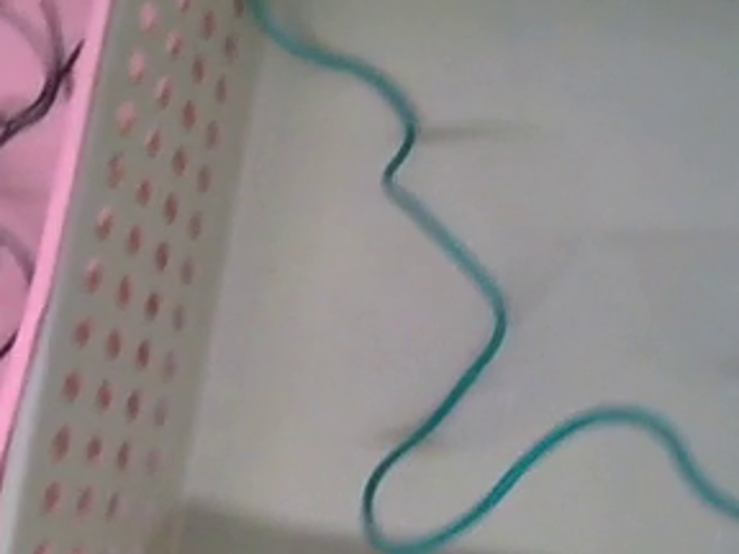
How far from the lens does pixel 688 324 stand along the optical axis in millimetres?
288

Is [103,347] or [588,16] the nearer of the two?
[103,347]

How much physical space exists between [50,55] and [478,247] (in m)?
0.174

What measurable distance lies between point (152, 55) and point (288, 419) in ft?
0.375

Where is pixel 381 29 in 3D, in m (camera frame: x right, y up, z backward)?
(0.003, 0.079, -0.336)

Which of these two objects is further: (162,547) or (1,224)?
(1,224)

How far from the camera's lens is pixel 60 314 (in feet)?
0.823

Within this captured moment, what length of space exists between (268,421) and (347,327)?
38 mm

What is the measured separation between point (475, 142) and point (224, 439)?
0.120 meters

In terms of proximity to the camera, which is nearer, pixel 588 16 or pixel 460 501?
pixel 460 501

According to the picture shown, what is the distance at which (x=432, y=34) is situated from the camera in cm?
33.2

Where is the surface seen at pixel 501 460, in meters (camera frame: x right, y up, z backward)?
(0.037, -0.053, -0.290)

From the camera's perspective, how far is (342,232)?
32.1 cm

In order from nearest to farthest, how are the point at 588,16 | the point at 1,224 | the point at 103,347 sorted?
the point at 103,347
the point at 588,16
the point at 1,224

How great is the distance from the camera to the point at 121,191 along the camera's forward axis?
0.273 metres

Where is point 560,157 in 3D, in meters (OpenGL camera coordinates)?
(0.056, 0.035, -0.311)

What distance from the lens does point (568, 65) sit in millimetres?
318

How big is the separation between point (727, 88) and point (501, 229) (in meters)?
0.074

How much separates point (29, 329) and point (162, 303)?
56 millimetres

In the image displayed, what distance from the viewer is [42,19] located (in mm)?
371

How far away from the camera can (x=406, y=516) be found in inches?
11.50

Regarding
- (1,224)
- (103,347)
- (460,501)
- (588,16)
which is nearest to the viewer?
(103,347)

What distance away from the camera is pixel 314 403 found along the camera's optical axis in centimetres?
30.8
